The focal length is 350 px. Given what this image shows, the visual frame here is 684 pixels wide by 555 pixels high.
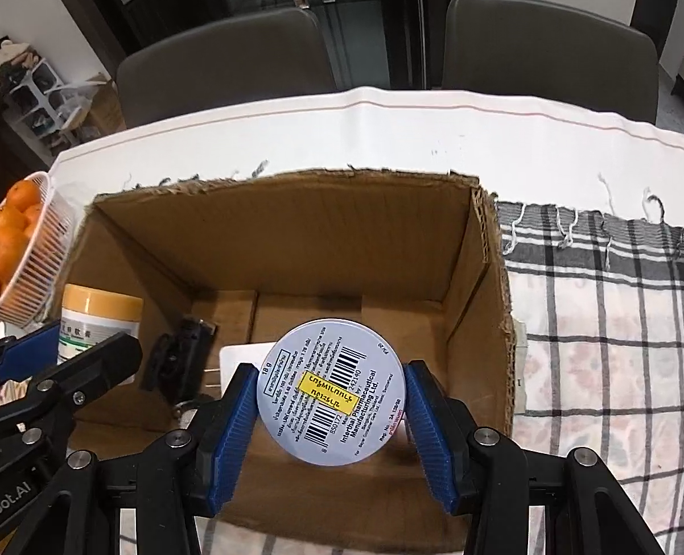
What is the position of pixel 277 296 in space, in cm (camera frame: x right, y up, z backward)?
(-5.4, -1.6, -29.1)

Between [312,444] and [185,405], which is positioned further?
[185,405]

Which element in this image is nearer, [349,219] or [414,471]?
[349,219]

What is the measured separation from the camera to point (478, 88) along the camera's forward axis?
1.340 feet

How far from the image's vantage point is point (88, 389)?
3.77 inches

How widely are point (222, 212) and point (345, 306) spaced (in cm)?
13.0

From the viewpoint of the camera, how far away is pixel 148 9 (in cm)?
116.9

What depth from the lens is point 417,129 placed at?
367 millimetres

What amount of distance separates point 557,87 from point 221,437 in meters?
0.549

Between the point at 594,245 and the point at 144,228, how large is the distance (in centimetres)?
38.1

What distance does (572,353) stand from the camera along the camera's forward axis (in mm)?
238

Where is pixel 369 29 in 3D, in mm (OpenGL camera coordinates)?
(115, 976, -1128)

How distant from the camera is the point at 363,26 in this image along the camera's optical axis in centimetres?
111.8

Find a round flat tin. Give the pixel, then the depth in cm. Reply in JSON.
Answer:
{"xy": [330, 392], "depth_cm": 10.7}

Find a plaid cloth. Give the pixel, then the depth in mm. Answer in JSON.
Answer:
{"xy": [627, 321], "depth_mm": 237}

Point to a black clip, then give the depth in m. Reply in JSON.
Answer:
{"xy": [180, 361], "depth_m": 0.247}

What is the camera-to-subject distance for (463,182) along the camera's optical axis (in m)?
0.144

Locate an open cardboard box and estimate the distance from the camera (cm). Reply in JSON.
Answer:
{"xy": [484, 298], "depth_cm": 14.5}

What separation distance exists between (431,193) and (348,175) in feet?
0.126

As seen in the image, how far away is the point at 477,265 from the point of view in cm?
15.2

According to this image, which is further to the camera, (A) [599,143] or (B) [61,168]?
(B) [61,168]
